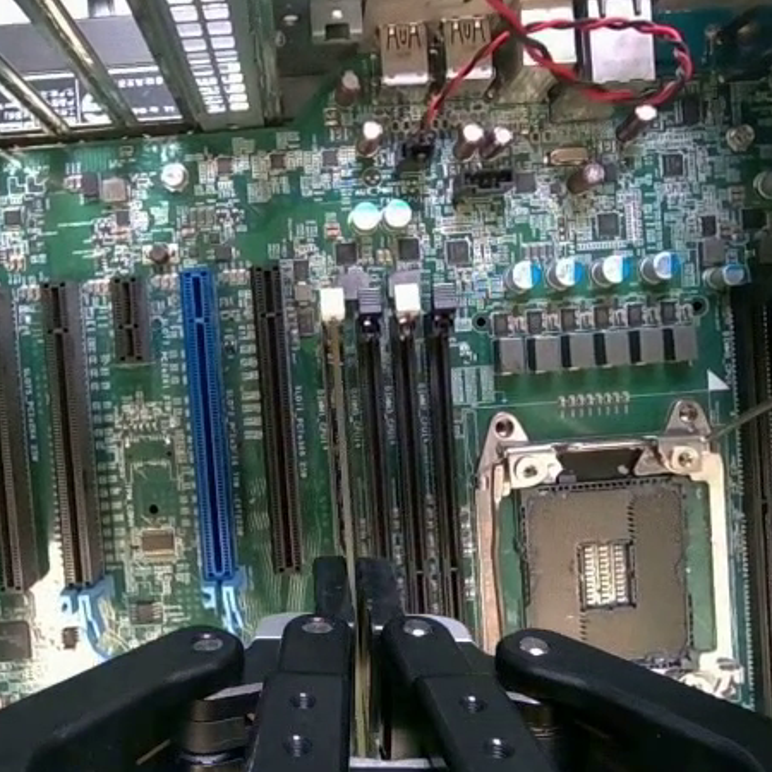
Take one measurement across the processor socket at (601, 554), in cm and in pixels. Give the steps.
True size ≈ 7.8 cm
Opposite edges: (476, 563), (728, 546)
Size in the image = √((728 - 476)² + (563 - 546)²) = 253 px
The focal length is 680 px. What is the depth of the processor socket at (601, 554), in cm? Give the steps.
Distance = focal length × true size / size in the image = 680 × 7.8 / 253 = 21.0 cm
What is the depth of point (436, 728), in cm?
8.1
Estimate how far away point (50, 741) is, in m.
0.078
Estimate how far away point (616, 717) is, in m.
0.089
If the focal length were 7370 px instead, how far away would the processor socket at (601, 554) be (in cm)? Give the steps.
Distance = focal length × true size / size in the image = 7370 × 7.8 / 253 = 227.2 cm
